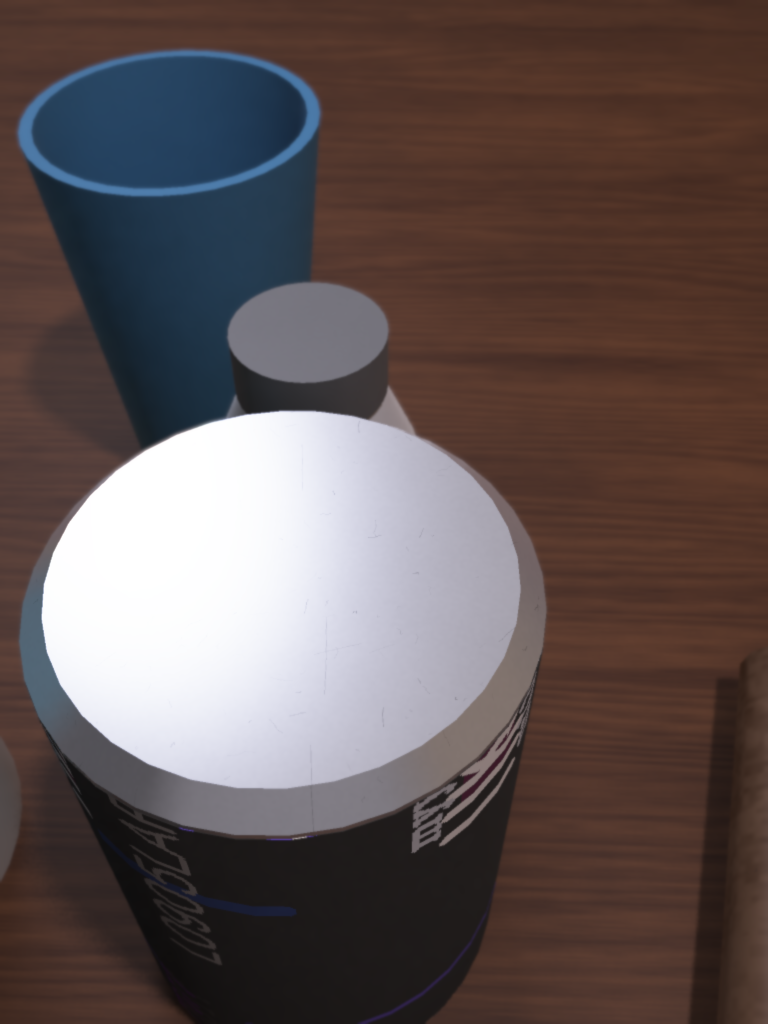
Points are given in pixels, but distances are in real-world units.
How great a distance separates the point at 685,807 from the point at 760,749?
0.025 metres

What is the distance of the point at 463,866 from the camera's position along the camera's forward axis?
0.153 metres

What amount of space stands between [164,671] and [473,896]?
0.072 m

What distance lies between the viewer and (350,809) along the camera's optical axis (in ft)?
0.401

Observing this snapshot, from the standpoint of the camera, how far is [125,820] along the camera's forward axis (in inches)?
5.11

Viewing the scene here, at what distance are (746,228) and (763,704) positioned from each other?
0.767ft

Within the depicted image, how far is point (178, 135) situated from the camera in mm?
275

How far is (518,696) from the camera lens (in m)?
0.134

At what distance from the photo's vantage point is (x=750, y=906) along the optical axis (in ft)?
0.658

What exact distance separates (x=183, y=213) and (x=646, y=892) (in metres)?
0.179

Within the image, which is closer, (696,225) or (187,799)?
(187,799)

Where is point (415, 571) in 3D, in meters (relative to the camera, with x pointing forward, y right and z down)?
(0.143, 0.004, 0.008)

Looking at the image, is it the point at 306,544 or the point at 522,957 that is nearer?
the point at 306,544

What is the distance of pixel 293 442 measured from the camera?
0.160 metres

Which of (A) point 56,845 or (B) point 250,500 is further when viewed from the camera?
(A) point 56,845

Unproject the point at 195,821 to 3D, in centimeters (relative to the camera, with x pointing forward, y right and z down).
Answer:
(12.2, -2.2, 3.7)

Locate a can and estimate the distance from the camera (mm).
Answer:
(293, 708), 128 mm

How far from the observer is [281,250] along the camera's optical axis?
24.4 centimetres
